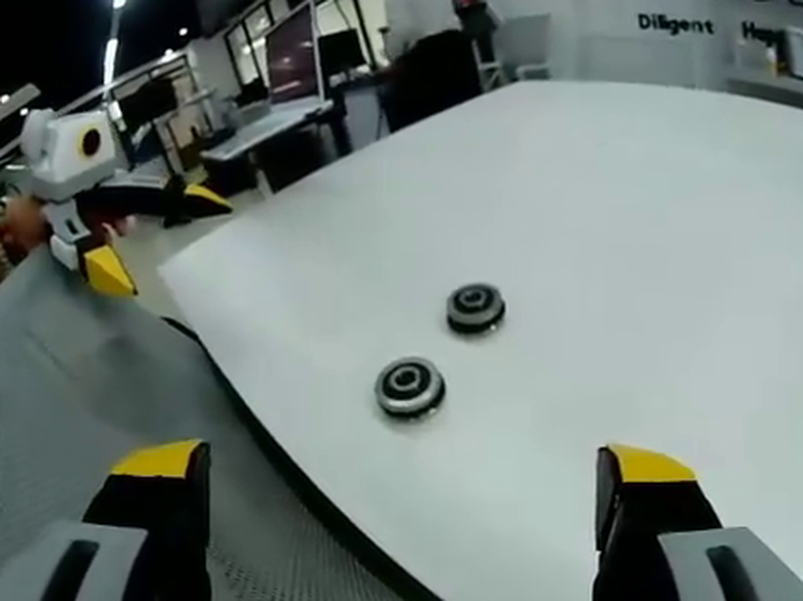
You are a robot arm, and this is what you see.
Operator: Judging by the image, how wide do you think the small metal wheel at x=408, y=388 is? Measure in inches.
Robot: 1.6 in
Operator: what depth is the small metal wheel at x=408, y=388 at
Measure in inches.
Robot: 8.9 in
